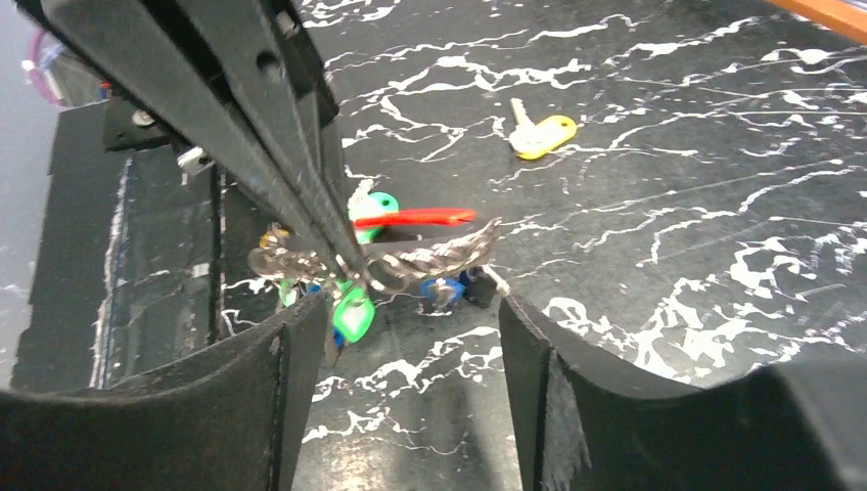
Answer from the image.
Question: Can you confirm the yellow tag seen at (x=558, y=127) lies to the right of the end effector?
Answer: Yes.

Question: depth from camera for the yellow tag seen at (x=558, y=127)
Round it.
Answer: 31 cm.

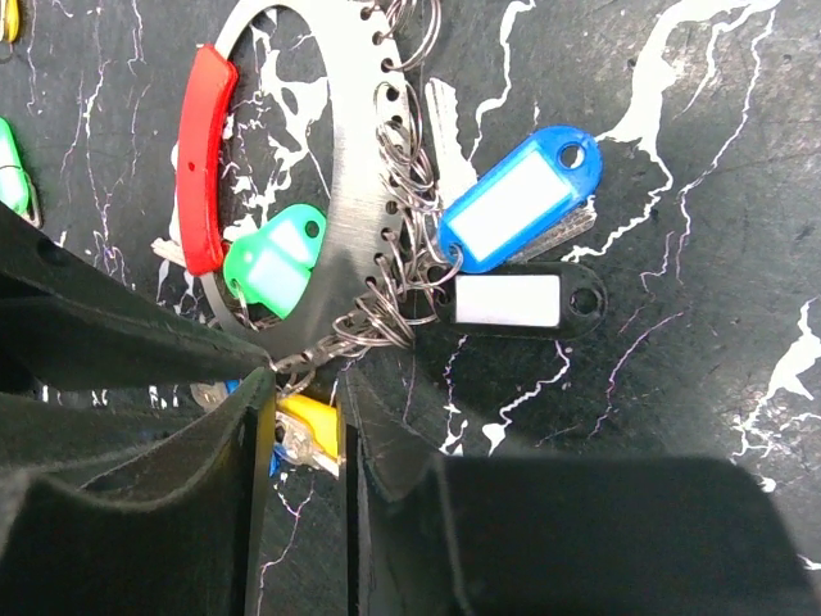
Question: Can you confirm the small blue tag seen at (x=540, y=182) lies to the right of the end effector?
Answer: Yes.

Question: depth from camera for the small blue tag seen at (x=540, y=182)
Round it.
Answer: 15 cm.

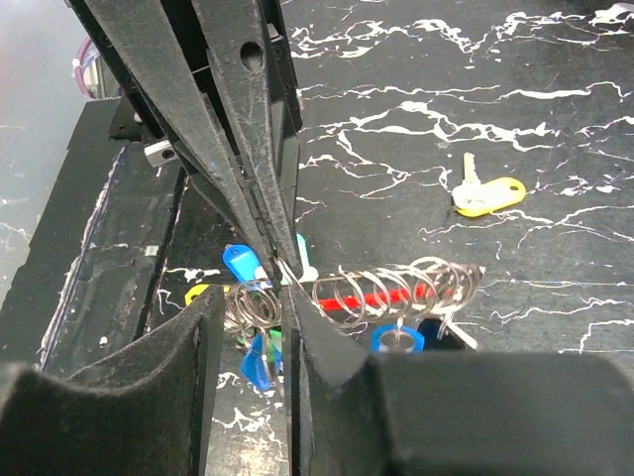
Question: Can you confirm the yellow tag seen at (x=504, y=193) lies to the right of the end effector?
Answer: Yes.

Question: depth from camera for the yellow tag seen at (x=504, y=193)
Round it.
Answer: 29 cm.

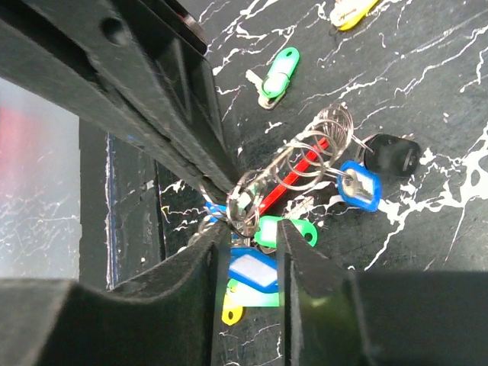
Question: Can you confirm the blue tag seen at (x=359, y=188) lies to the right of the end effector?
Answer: Yes.

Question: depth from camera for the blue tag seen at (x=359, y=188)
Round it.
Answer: 19 cm.

